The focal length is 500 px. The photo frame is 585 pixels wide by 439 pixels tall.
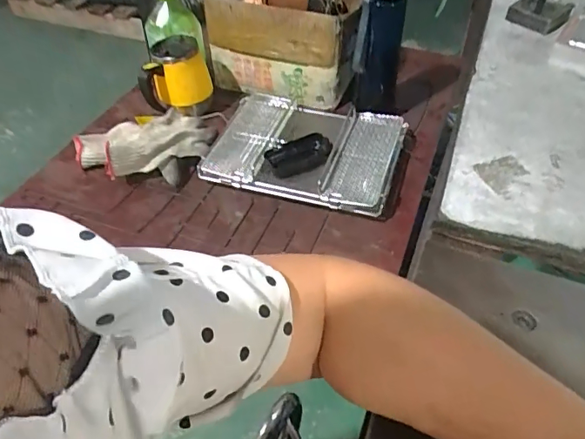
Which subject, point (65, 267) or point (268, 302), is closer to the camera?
point (65, 267)

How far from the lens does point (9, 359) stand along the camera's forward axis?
182 mm

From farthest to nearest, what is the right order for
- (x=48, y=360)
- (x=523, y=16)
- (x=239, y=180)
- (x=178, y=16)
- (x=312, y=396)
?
(x=312, y=396) → (x=178, y=16) → (x=239, y=180) → (x=523, y=16) → (x=48, y=360)

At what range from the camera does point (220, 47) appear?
42.17 inches

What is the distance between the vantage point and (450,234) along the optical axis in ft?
1.413

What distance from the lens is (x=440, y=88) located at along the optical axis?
42.08 inches

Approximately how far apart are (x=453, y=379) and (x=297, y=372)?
10.1 centimetres

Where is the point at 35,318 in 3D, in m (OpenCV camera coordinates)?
(-0.100, 0.039, 0.194)

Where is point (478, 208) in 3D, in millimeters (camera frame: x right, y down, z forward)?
(162, -10, 434)

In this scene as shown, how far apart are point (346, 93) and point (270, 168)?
0.291 m

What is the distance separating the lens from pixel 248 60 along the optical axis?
40.84 inches

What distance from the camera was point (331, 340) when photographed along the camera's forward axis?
0.979 feet

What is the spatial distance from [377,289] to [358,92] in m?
0.742

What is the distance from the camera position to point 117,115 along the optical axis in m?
1.028

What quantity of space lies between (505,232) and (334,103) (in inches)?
26.09

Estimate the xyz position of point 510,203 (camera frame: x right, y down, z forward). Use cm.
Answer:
(19.5, -1.4, 44.5)

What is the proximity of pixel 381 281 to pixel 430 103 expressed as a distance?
2.618ft

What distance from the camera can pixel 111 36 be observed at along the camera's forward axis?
2643 mm

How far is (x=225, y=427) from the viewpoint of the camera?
1.156 metres

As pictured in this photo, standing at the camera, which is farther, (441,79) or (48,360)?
(441,79)

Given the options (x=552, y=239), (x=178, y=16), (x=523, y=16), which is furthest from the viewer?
(x=178, y=16)

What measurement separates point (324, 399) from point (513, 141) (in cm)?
85.3

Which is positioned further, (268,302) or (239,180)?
(239,180)
